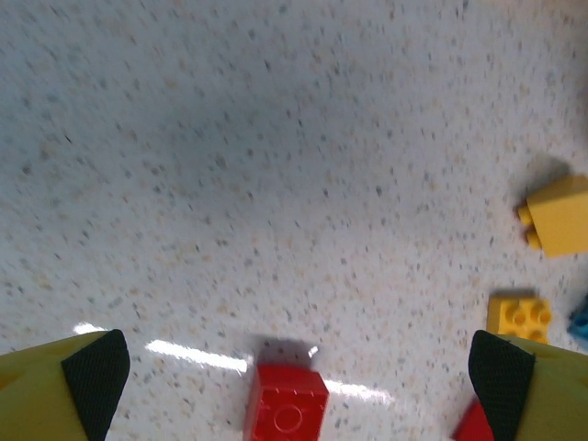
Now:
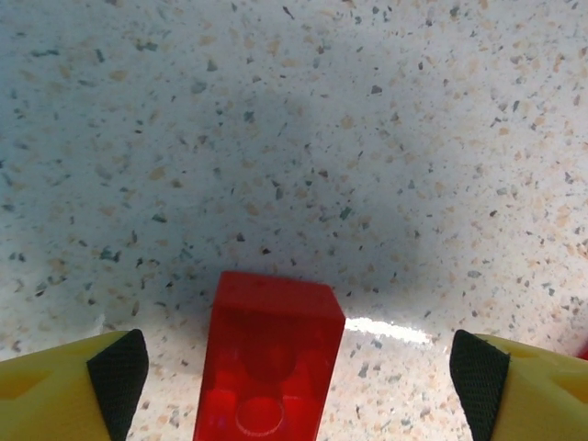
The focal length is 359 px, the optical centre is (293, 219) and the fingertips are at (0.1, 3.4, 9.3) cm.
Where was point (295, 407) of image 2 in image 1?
out of view
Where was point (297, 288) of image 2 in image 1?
[299, 375]
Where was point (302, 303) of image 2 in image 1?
[304, 385]
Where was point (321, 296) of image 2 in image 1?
[314, 379]
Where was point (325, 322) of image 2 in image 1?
[316, 397]
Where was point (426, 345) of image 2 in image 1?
[376, 406]
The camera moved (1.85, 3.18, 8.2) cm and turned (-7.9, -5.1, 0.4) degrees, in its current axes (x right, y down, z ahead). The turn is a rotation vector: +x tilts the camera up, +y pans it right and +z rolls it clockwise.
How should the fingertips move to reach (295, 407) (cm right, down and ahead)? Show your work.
In image 1: out of view, so can't triangulate
Depth by eye ~ 9.1 cm
Right of the camera = (x - centre x) * depth / focal length = (295 - 293) * 9.1 / 359 = 0.1 cm
Down from the camera = (y - centre y) * depth / focal length = (407 - 219) * 9.1 / 359 = 4.8 cm
From the fingertips = (right, down, depth) - fingertips = (0.1, 4.8, 9.1) - (0.1, 3.4, 9.3) = (0.0, 1.4, -0.2) cm
Would closing now pinch that exact spot? maybe
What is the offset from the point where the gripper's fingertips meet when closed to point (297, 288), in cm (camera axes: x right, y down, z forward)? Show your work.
In image 1: (299, 375)
Lens distortion: small
With the camera's turn undone = (299, 375) rotated by (7.9, 5.1, -0.4) degrees = (331, 320)
Shift in x = 331 - 297 = 34 px
Pixels from centre = 331 - 293 = 38 px
Depth = (focal length * move right - pixels from centre * move ahead) / shift = (359 * 1.85 - 38 * 8.2) / 34 = (664.15 - 311.6) / 34 = 352.55 / 34 = 10.4 cm
Right of the camera = (x - centre x) * depth / focal length = (297 - 293) * 10.4 / 359 = 0.1 cm
Down from the camera = (y - centre y) * depth / focal length = (288 - 219) * 10.4 / 359 = 2.0 cm
From the fingertips = (right, down, depth) - fingertips = (0.1, 2.0, 10.4) - (0.1, 3.4, 9.3) = (0.0, -1.4, 1.1) cm
Would closing now pinch that exact spot? no
